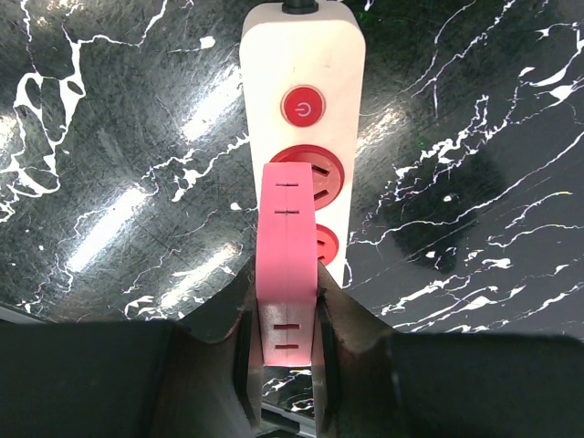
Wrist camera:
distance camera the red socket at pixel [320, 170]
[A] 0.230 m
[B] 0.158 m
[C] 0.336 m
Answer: B
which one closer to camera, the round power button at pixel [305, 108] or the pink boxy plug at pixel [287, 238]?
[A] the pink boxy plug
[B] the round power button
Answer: A
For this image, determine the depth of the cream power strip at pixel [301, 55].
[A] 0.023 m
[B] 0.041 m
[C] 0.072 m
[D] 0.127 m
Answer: D
